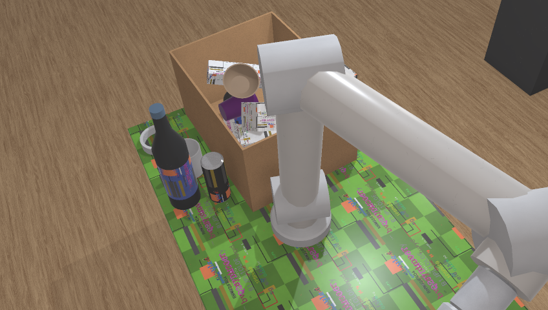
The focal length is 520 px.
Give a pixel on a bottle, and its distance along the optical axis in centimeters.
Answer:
(173, 162), 112.8 centimeters

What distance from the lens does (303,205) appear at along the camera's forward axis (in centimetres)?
107.9

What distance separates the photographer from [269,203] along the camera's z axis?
125.1 cm

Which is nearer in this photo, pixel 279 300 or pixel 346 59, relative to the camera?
pixel 279 300

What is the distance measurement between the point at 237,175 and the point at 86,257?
45.48 inches

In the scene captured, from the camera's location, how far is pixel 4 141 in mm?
2563

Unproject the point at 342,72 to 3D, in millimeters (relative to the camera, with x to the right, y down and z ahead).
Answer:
(95, -116, 729)

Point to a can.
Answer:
(216, 177)

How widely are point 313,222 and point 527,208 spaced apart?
61.0 cm

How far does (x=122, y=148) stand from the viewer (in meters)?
2.473

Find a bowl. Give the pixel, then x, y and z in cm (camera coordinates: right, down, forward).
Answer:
(241,81), at (-8.1, -18.4, 130.2)

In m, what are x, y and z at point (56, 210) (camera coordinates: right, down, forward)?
(-0.939, 0.239, 2.258)

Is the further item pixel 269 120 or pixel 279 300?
pixel 269 120

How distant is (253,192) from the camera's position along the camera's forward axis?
118.8cm

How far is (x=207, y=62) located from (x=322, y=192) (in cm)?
52.5

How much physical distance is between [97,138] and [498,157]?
1.855 metres

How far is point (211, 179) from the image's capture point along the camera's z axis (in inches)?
46.83

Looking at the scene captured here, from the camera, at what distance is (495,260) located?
1.959 feet

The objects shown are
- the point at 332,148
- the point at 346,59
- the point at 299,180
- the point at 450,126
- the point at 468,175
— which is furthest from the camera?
the point at 346,59

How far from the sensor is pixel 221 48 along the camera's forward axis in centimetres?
138.5
